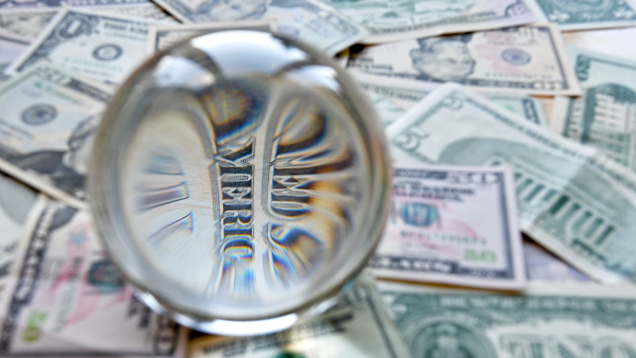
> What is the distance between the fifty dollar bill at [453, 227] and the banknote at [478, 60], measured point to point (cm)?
13.6 centimetres
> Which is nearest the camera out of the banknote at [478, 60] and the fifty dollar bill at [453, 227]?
The fifty dollar bill
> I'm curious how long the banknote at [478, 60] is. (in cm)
12.7 centimetres
